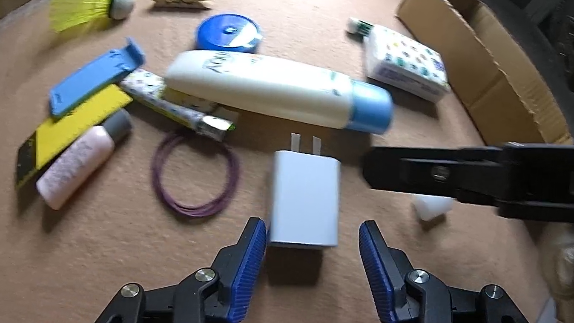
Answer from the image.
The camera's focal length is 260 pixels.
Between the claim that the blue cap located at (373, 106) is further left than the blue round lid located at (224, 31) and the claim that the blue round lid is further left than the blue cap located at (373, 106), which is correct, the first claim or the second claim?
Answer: The second claim
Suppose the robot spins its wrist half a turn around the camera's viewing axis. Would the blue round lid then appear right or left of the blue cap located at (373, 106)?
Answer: Right
